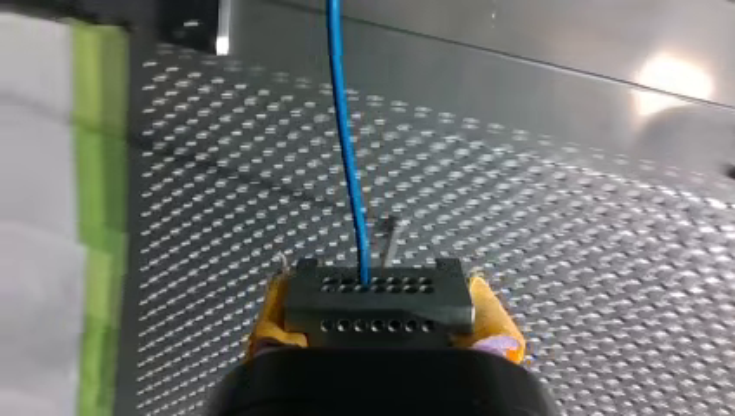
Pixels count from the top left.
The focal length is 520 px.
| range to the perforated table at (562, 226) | 438mm. |
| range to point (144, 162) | 476mm. |
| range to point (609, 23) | 377mm. |
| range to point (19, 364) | 608mm. |
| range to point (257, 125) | 447mm. |
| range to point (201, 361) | 553mm. |
